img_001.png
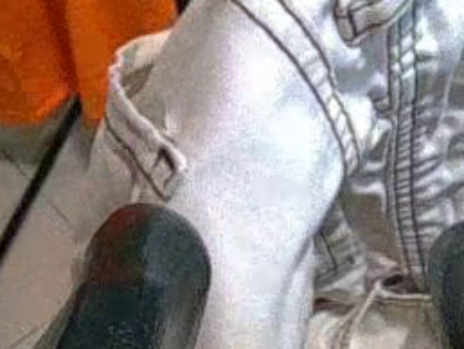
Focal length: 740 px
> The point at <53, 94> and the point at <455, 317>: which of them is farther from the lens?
the point at <53, 94>
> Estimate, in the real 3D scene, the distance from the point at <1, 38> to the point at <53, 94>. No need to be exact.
0.10 metres
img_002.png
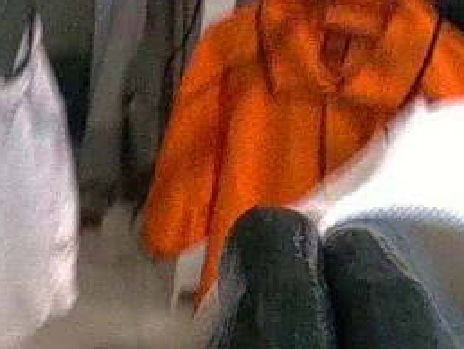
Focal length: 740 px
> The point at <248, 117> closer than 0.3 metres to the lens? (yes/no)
no
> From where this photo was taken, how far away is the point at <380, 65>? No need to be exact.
0.75 metres
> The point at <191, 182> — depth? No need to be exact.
0.90 metres
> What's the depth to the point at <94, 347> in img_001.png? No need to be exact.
0.07 metres
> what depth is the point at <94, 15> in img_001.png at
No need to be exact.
0.86 metres
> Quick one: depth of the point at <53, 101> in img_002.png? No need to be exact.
0.68 metres
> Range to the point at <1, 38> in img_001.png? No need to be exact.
0.91 metres
